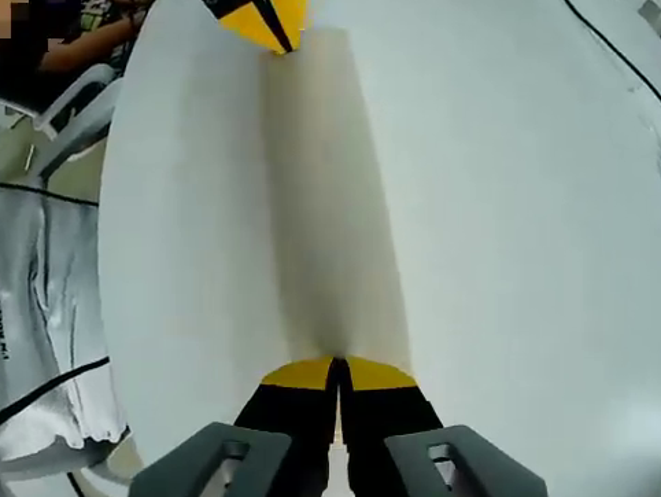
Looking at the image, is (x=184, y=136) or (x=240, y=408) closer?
(x=240, y=408)

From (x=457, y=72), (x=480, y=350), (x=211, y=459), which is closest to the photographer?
(x=211, y=459)

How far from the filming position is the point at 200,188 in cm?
16.9

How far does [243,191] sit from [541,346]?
21.5 cm

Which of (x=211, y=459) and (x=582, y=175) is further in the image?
(x=582, y=175)

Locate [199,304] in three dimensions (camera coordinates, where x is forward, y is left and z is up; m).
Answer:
(0.159, 0.078, -0.034)

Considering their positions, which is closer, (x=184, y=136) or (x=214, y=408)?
(x=214, y=408)

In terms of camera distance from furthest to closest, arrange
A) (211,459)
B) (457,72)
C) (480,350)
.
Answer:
(457,72)
(480,350)
(211,459)

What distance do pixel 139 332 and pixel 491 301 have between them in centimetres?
22.5

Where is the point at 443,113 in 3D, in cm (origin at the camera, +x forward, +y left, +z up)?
(16.8, -7.6, 9.0)

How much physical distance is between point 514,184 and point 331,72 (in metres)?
0.15

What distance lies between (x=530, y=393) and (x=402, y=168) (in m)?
0.17

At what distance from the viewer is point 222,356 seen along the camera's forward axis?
0.15m

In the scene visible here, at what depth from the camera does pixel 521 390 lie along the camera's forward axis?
14.2cm

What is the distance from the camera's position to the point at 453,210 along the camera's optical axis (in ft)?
0.52

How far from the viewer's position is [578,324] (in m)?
0.14

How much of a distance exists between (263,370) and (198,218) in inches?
3.87

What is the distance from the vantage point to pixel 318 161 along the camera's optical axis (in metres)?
0.17

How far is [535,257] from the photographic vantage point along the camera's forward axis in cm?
15.3

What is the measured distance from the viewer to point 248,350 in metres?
0.15

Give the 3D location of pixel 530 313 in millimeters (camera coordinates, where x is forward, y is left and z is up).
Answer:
(149, -125, -44)

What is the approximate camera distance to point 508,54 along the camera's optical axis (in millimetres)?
175

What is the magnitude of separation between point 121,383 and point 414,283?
215mm
